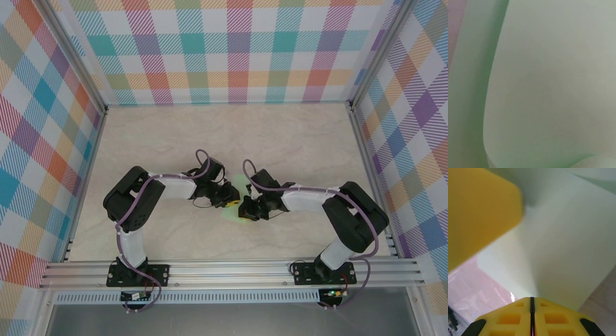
Q1. The spot at pixel 496,114 is how far from the paper at 609,42?
A1. 4.0 centimetres

Q2. Compare the depth of the spot at pixel 459,63 and the spot at pixel 561,126. Which is farther?
A2. the spot at pixel 561,126

Q3. Between the spot at pixel 561,126 and the spot at pixel 515,164, how far is it?
A3. 1.7 centimetres

Q4. How far into the scene is the paper at 609,42, counting from the camera?
A4. 8.0 centimetres

Q5. So which is further, the spot at pixel 515,164 or the spot at pixel 612,127?
A5. the spot at pixel 612,127

Q6. I'd like the distance from the camera to the spot at pixel 601,0.
A6. 7.2 centimetres

